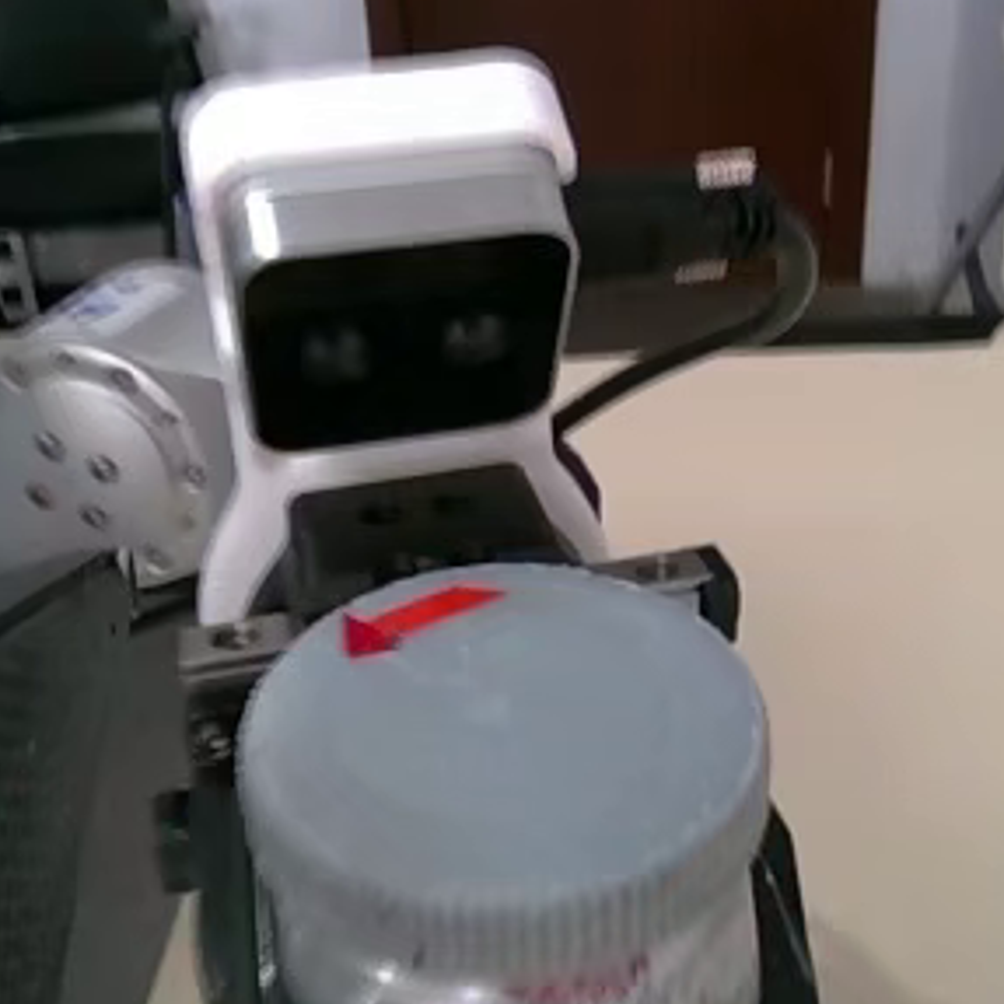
camera-to-grey lid distance = 10.3 cm
the grey lid physical width = 4.1 cm
